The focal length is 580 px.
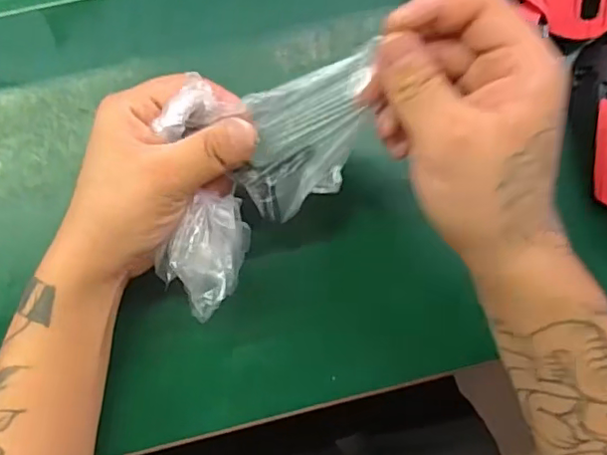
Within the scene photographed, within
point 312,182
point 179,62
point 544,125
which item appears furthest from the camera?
point 179,62

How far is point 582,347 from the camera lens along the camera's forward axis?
301mm

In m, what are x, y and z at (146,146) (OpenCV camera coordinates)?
(-0.084, -0.043, 0.303)

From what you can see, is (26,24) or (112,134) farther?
(26,24)

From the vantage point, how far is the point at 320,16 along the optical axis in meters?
0.407

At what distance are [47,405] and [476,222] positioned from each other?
0.238 m

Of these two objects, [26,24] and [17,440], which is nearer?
[17,440]

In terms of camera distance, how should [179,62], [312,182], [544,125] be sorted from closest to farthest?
[544,125] < [312,182] < [179,62]

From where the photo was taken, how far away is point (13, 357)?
0.957ft

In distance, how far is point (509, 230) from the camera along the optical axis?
0.935ft

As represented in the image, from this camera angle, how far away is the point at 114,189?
30.0cm

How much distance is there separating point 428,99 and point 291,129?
0.242 feet

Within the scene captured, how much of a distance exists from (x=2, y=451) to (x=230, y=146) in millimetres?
201

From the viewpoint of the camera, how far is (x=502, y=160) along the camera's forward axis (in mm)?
273

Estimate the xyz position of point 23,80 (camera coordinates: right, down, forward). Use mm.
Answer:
(-184, -97, 364)

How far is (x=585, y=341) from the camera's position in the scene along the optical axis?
11.78 inches

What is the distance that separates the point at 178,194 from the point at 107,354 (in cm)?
10.9

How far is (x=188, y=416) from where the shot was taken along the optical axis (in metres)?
0.358

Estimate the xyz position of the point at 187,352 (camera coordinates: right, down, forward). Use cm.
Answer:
(-7.5, 8.1, 36.4)

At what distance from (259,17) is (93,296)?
0.222 m

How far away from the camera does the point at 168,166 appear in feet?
0.992

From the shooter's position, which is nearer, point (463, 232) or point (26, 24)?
point (463, 232)

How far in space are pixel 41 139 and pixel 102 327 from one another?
0.445 feet
